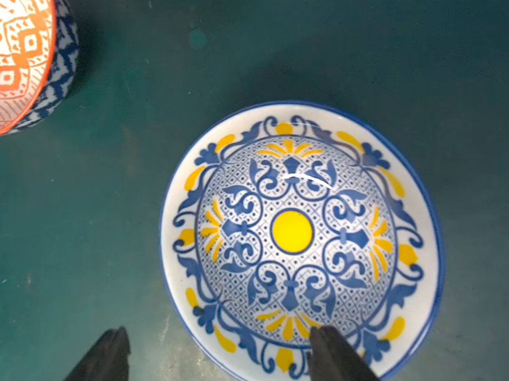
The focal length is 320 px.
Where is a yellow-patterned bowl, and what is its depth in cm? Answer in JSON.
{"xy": [291, 229], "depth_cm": 18.5}
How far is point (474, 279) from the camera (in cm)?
17.0
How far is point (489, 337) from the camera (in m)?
0.17
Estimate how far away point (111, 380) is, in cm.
8.6
